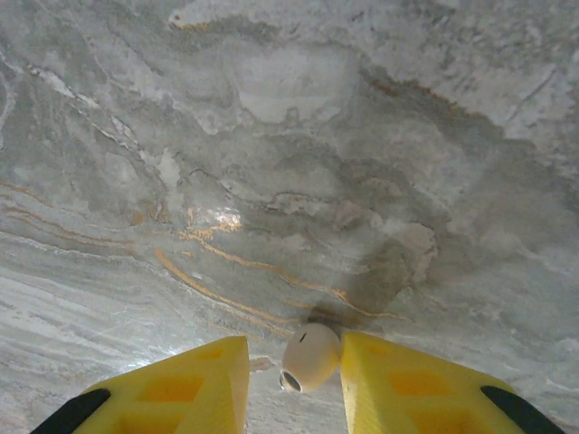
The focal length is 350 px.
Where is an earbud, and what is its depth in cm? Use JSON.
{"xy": [308, 357], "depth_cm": 9.1}
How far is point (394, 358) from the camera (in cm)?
7.4
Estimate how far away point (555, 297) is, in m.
0.083
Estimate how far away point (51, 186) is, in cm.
9.8
